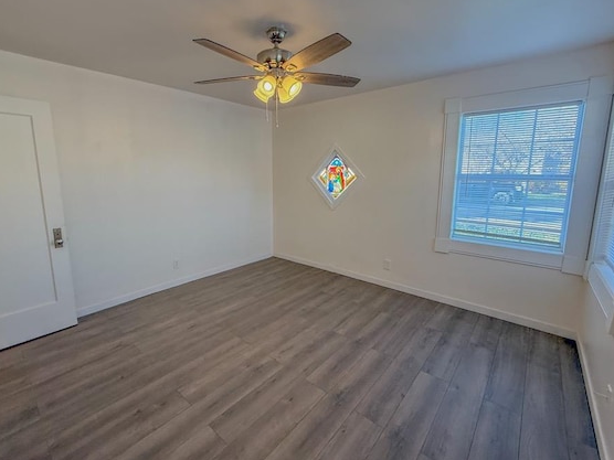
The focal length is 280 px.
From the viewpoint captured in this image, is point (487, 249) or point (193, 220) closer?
point (487, 249)

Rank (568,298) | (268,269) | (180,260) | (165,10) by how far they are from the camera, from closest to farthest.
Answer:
(165,10) → (568,298) → (180,260) → (268,269)

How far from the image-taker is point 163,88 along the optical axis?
329cm

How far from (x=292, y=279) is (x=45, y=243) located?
9.18 feet

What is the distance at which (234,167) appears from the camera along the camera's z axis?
4.32 metres

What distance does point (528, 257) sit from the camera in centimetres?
289

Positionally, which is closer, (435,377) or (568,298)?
(435,377)

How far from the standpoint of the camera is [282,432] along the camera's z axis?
1.75m

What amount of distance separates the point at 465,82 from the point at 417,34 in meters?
1.19

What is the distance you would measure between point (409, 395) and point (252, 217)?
343cm

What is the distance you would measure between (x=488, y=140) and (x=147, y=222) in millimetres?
3971

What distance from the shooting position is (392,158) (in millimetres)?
3618

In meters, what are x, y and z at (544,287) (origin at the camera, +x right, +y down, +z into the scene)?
(2.26, 0.54, 2.86)

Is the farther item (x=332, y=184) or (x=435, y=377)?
(x=332, y=184)

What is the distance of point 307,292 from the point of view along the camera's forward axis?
12.1ft

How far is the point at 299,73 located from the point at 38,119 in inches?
94.5

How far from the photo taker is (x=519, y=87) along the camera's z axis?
107 inches

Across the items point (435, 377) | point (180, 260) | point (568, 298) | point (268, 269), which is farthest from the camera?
point (268, 269)

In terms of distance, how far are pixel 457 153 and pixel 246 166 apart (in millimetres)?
2956

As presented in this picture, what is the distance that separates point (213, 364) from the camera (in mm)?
2323

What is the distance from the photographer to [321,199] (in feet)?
14.5

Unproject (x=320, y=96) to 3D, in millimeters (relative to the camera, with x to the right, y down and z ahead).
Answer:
(179, -1860, 3868)

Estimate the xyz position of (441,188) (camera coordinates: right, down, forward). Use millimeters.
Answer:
(1518, -489, 3303)
